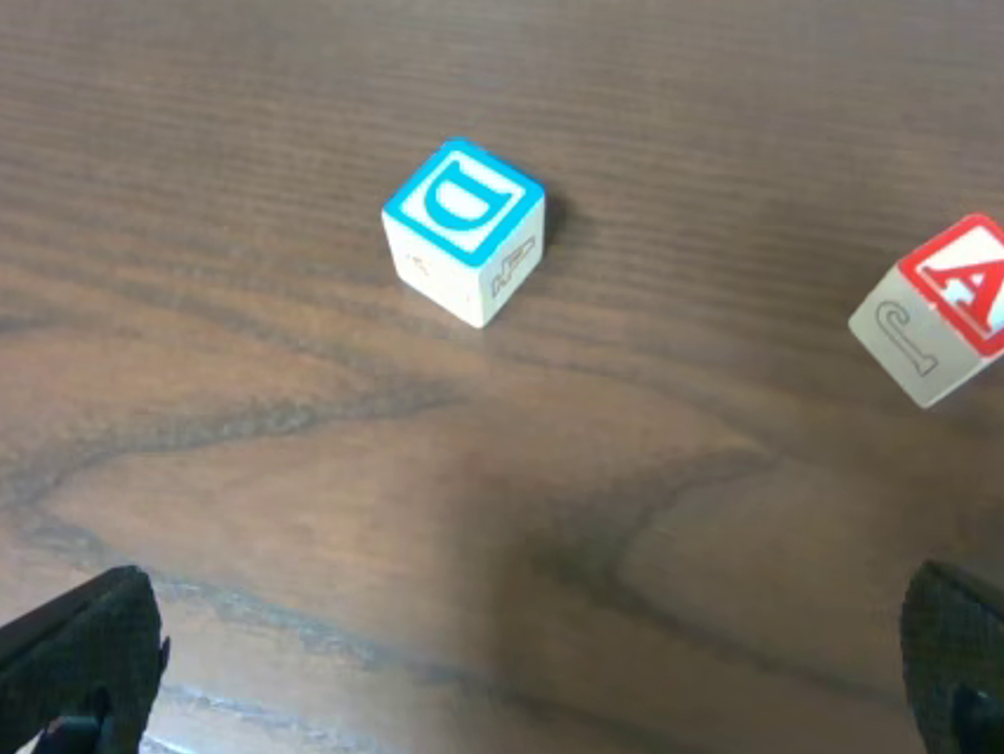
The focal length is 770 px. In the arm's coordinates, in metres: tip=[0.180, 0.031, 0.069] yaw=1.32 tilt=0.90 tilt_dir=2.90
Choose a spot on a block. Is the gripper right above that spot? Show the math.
Block: at (967, 293)
Where the gripper would land: (521, 673)
Error right in the image: about 0.101 m
Error up in the image: about 0.077 m
Image right, in the arm's axes = (cos(yaw), sin(yaw)) = (cos(1.32), sin(1.32)) = (0.248, 0.969)
Image up, in the arm's axes = (-sin(yaw), cos(yaw)) = (-0.969, 0.248)
Move = error right * image right + error up * image up = 0.101 * (0.248, 0.969) + 0.077 * (-0.969, 0.248) = (-0.050, 0.117) m
Goal = tip + move = (0.180, 0.031) + (-0.050, 0.117) = (0.130, 0.148) m
Distance to move = sqrt((-0.050)^2 + 0.117^2) = 0.127 m
Lined up (within 0.02 m)? 0.127 >= 0.02, so no
